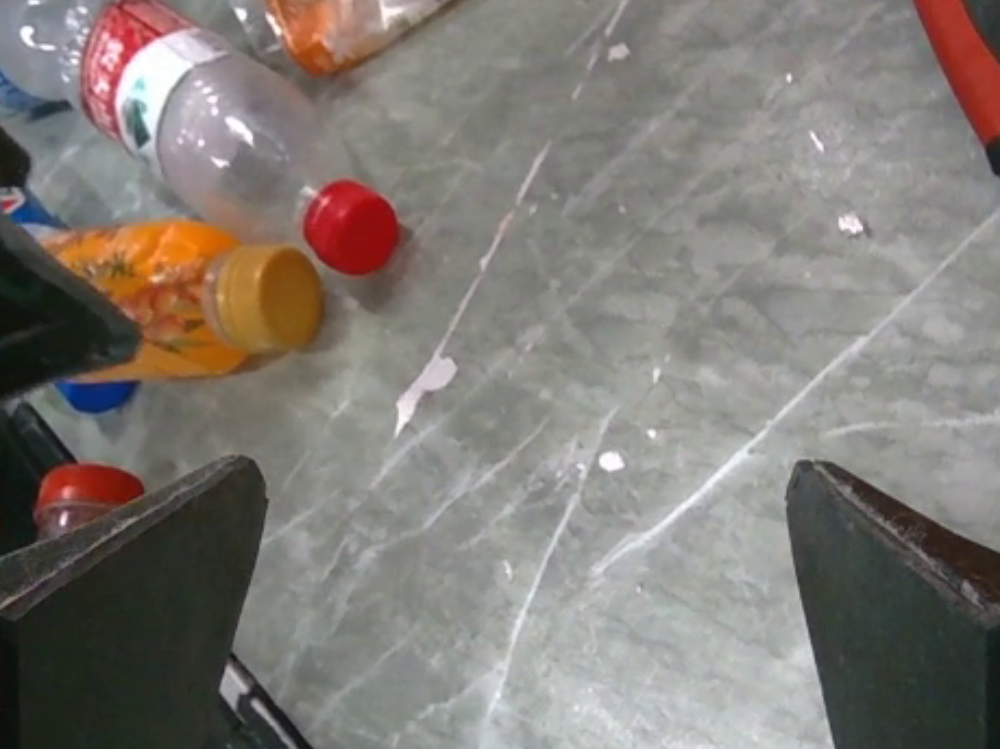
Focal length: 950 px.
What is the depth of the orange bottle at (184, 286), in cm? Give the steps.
True size ≈ 5.9 cm
Edges: (177, 221), (194, 374)
Size in pixels = sqrt((194 - 177)^2 + (374 - 221)^2) = 154 px
Distance = focal length * true size / size in pixels = 950 * 5.9 / 154 = 36.4 cm
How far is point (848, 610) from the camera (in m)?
0.120
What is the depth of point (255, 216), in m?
0.377
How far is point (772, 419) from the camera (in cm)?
25.4
